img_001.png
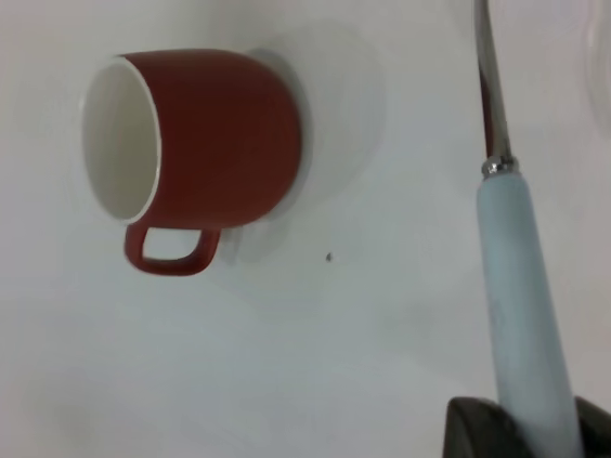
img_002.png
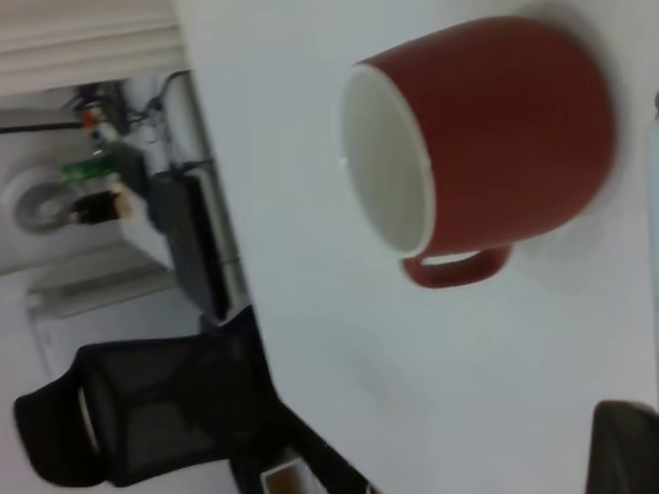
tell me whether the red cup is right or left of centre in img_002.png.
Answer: Right
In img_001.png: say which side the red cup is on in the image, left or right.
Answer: Left
